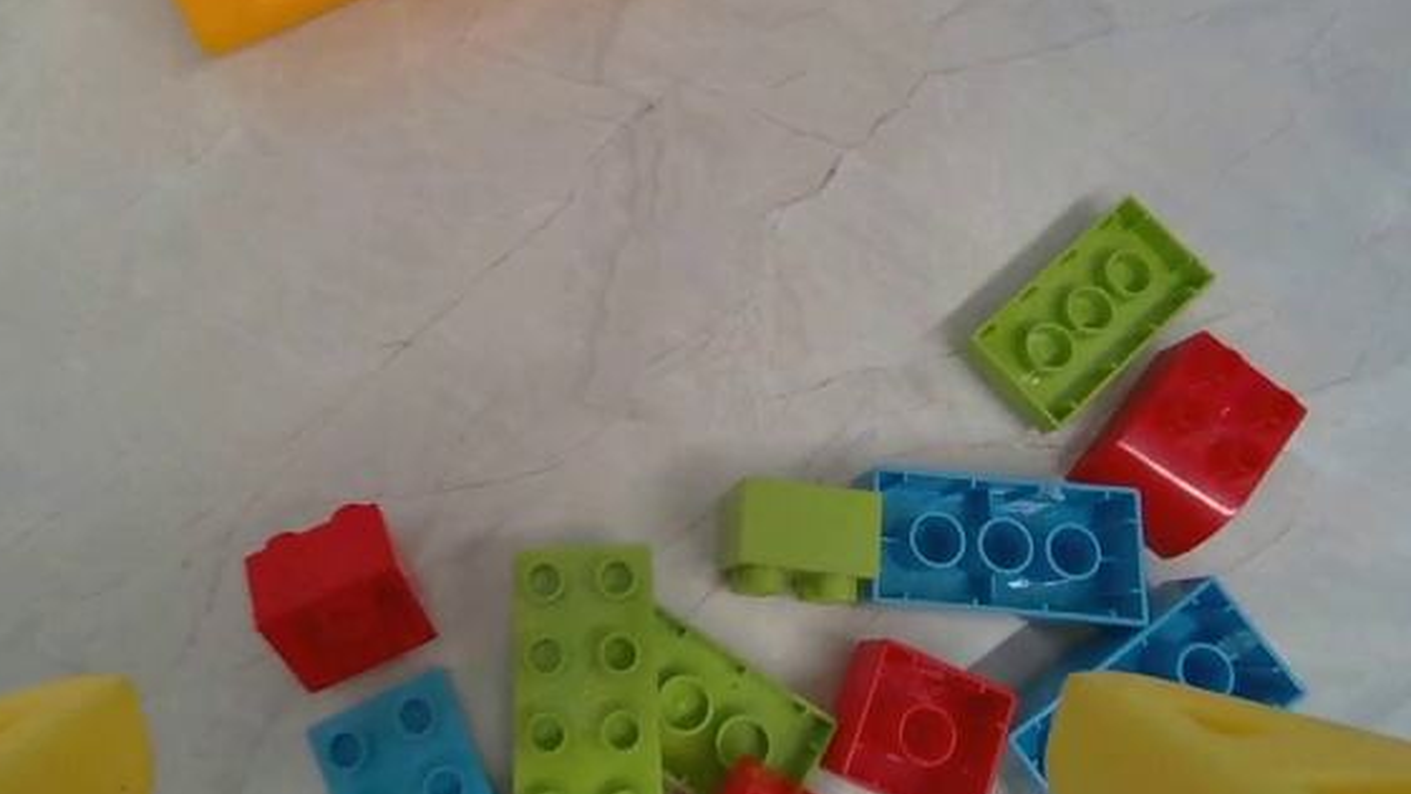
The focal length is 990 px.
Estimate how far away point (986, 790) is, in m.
0.211
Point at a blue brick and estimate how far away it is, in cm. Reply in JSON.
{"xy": [406, 780], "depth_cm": 21.1}
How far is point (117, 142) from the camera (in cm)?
27.1
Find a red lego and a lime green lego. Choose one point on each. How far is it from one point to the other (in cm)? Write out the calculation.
Red lego: at (1200, 427), depth ≈ 24.0 cm
Lime green lego: at (1067, 336), depth ≈ 25.4 cm
Difference in the image plane ≈ 3.5 cm
Depth difference = 25.4 - 24.0 = 1.4 cm
Distance = √(difference in the image plane² + depth difference²) = √(3.5² + 1.4²) = 3.8 cm
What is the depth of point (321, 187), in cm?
27.0
